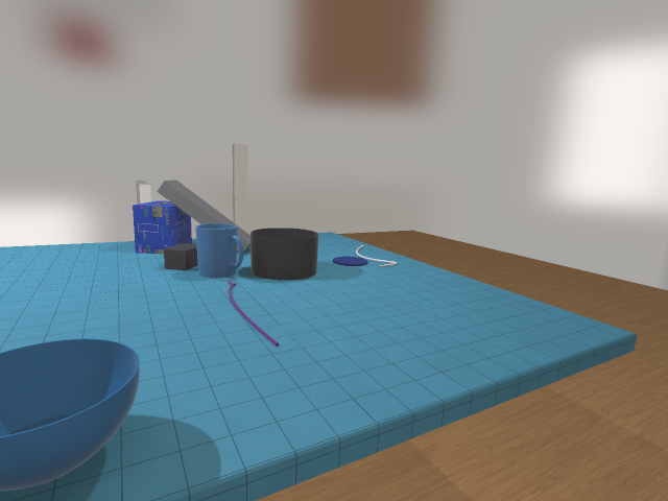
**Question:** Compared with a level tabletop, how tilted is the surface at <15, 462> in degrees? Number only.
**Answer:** 77

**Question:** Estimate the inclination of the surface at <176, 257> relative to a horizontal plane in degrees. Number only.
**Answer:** 90

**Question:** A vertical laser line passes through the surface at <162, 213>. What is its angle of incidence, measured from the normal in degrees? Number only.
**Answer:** 90

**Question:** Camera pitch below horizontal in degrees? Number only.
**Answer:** 12

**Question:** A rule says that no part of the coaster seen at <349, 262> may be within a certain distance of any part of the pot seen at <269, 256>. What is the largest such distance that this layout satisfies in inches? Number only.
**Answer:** 3

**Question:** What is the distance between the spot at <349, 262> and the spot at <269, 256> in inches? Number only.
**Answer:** 9

